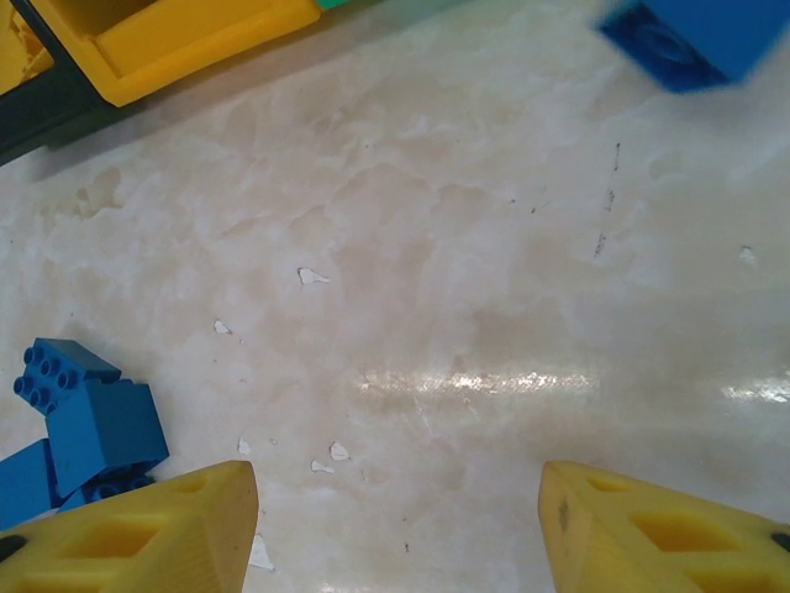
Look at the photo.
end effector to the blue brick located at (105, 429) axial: 9.3cm
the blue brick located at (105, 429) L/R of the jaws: left
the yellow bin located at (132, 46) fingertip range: 22.4cm
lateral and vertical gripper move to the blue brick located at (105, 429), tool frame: 12.4cm to the left, then 6.6cm down
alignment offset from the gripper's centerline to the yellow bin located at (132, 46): 11.6cm to the left, then 8.2cm up
